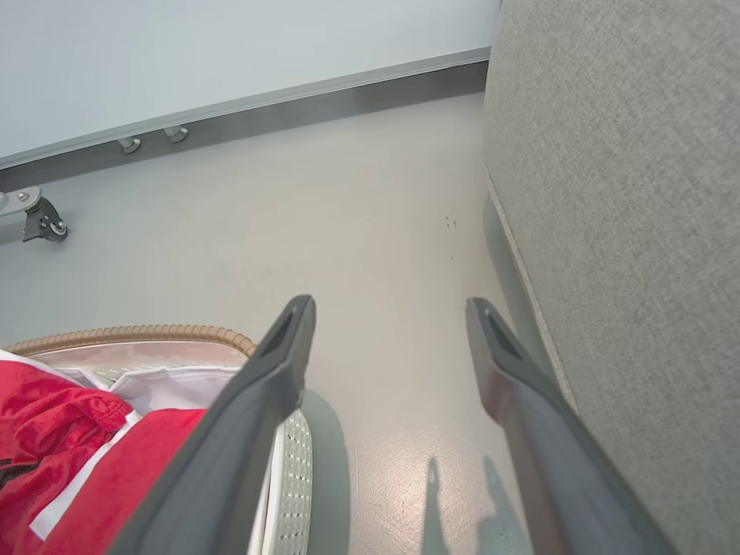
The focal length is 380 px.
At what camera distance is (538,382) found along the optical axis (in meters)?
0.08

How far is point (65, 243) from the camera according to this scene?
596 mm

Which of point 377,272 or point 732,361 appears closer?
point 732,361

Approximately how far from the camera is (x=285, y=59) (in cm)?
53.2

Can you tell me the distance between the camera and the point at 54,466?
10.54 inches

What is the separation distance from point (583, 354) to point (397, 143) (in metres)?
0.45

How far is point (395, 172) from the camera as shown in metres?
0.54

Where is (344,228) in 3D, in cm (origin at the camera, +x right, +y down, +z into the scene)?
(-3.4, -6.6, 50.7)

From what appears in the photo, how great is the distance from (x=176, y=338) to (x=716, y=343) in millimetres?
315

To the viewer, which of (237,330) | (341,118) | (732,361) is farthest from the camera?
(341,118)

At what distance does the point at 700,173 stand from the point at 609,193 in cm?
4.2

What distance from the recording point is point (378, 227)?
49.8 cm

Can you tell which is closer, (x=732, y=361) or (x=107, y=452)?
(x=732, y=361)

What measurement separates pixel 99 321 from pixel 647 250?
1.951ft

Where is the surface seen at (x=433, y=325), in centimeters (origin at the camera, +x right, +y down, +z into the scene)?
(7.0, 5.3, 41.2)

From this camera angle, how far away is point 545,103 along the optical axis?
0.21 m

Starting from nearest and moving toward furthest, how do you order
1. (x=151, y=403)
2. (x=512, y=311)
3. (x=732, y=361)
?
(x=732, y=361) → (x=151, y=403) → (x=512, y=311)

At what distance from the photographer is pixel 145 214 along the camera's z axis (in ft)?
1.95

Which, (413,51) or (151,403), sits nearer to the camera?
(151,403)

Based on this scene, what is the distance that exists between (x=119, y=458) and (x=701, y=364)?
355 millimetres

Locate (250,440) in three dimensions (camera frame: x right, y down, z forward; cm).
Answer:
(-2.1, 2.8, 6.6)

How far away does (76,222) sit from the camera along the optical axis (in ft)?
2.03

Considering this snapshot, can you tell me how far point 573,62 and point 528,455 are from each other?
0.19m
